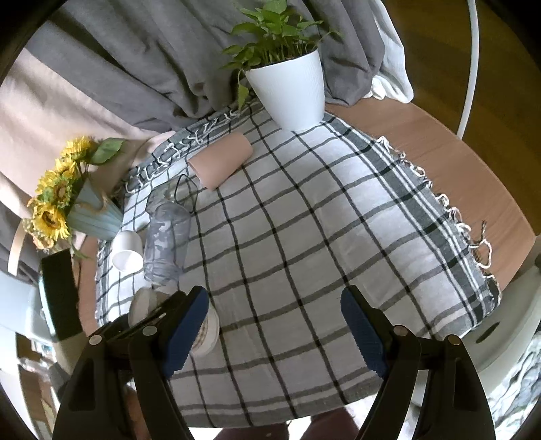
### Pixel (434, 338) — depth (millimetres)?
156

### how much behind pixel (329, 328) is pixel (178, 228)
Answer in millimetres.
87

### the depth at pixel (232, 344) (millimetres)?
231

